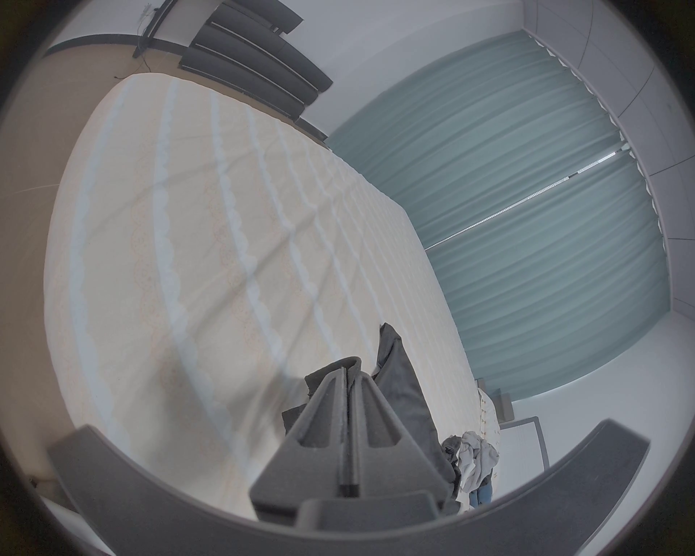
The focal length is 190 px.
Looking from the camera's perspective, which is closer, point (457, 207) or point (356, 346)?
point (356, 346)

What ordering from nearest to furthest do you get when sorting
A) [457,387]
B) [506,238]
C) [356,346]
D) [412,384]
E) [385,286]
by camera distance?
[356,346] < [412,384] < [385,286] < [457,387] < [506,238]

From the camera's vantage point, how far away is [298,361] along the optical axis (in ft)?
0.597

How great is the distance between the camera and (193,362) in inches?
4.24

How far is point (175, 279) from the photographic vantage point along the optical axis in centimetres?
11.7

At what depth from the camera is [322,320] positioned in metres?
0.233

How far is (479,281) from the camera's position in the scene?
1326mm

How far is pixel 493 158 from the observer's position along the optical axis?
3.624 feet

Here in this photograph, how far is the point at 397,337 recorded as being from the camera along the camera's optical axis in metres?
0.343

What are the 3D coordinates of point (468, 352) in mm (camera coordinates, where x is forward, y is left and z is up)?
(1418, -1081, -661)

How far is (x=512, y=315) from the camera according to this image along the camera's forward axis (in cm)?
120.2

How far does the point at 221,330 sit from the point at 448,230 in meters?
1.640

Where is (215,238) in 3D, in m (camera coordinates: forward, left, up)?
(0.157, 0.127, 0.038)

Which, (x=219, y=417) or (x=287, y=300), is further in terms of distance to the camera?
(x=287, y=300)

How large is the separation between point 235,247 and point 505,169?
6.041 feet

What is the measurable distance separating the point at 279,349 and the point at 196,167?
0.723 ft

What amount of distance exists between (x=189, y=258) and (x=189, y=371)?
0.303ft

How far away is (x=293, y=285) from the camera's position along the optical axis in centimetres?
21.7

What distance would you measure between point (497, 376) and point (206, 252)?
82.75 inches

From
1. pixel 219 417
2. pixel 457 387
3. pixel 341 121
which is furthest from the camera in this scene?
pixel 341 121

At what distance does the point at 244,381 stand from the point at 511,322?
1820 millimetres

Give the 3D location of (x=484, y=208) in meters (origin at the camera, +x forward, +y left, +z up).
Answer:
(1.222, -1.093, 0.547)

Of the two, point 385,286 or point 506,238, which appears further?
point 506,238
